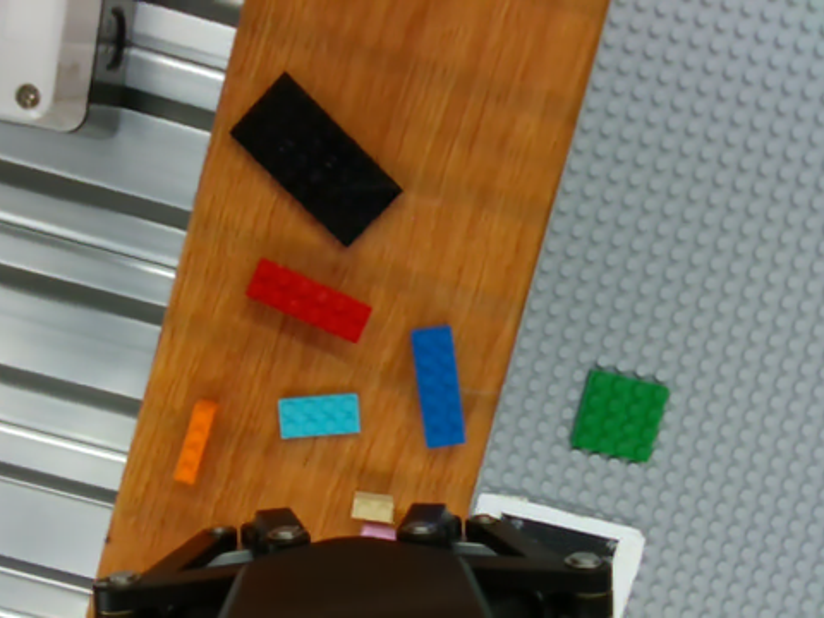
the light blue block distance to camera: 31cm.
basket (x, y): Not in the image.
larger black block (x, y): 315,158
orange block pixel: 196,442
